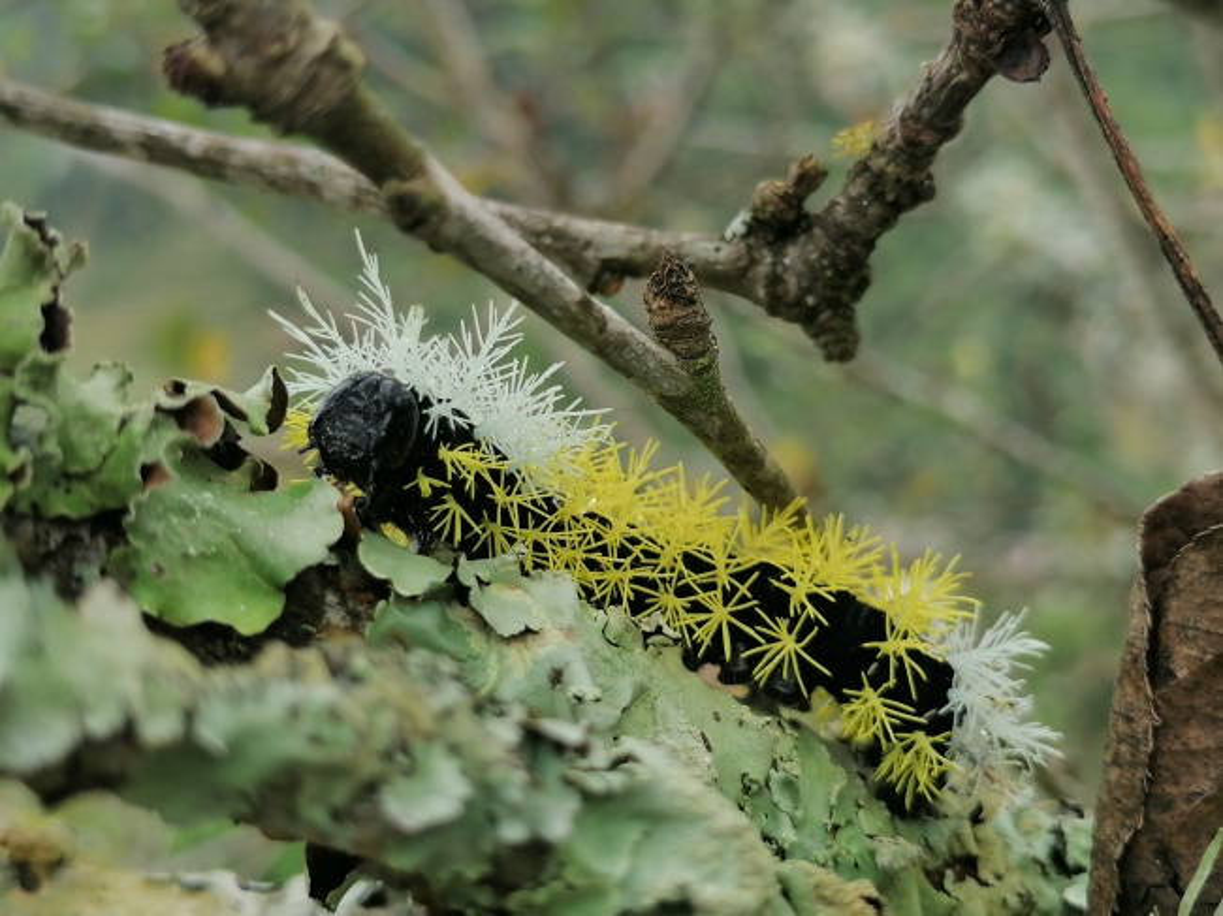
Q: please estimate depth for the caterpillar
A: It's roughly 4.8 inches from the lens.
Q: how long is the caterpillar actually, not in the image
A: Maybe 2.2 inches.
